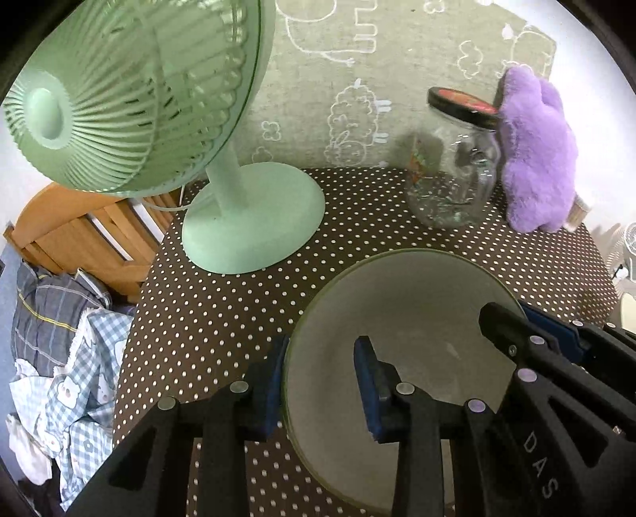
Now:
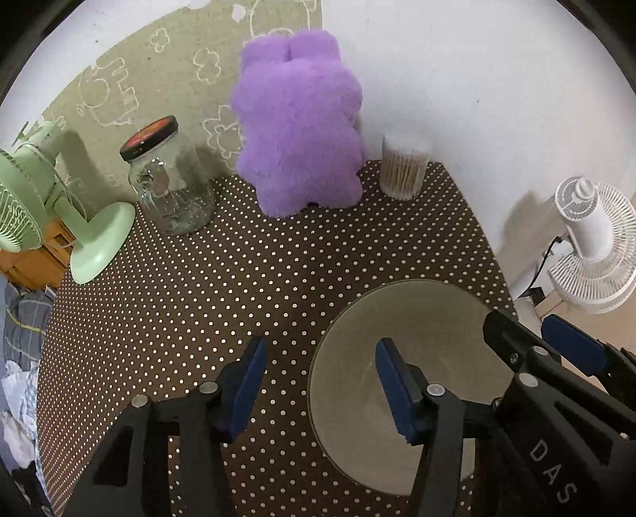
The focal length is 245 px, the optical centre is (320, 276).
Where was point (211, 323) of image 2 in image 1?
hidden
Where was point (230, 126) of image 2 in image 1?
hidden
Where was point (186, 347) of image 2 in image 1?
hidden
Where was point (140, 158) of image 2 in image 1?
[482, 131]
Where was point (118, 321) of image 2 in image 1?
hidden
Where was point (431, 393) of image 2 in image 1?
on the gripper
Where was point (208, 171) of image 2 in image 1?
hidden
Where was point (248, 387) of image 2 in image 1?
on the gripper
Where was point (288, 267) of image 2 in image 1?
[546, 278]
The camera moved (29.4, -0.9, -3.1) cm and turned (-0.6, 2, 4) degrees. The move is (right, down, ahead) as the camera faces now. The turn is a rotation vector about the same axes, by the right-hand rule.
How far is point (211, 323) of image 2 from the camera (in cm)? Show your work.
Same point in image 1: hidden, so can't triangulate
Estimated depth ≈ 21.3 cm
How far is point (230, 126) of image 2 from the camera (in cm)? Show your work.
Same point in image 1: hidden, so can't triangulate
Estimated depth ≈ 27.6 cm
